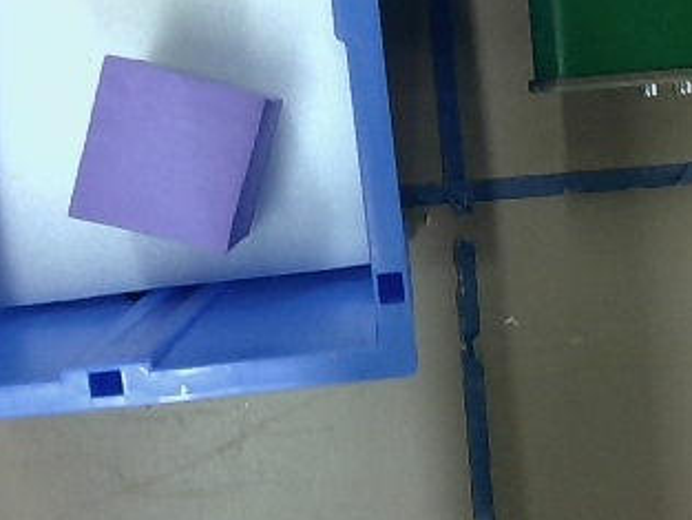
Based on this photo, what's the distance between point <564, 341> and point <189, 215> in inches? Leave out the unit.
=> 7.3
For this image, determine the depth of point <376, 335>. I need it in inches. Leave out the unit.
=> 13.4
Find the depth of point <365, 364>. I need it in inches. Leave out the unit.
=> 13.4
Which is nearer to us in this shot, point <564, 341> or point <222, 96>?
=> point <222, 96>
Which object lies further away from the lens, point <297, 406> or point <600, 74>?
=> point <297, 406>
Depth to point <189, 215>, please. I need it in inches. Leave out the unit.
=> 15.2
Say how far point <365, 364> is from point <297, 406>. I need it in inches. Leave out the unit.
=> 5.6
